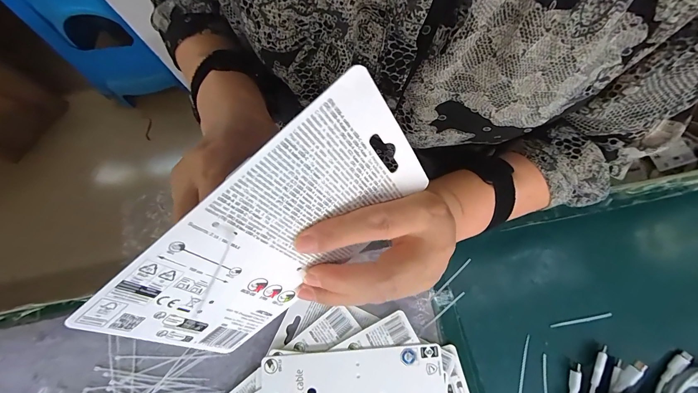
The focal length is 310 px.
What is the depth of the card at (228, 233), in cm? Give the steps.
Endpoints: (67, 327), (362, 67)
True size: about 21.4 cm
Size in pixels = sqrt((362 - 67)^2 + (327 - 67)^2) = 393 px
Distance from the camera = focal length * true size / size in pixels = 310 * 21.4 / 393 = 16.9 cm
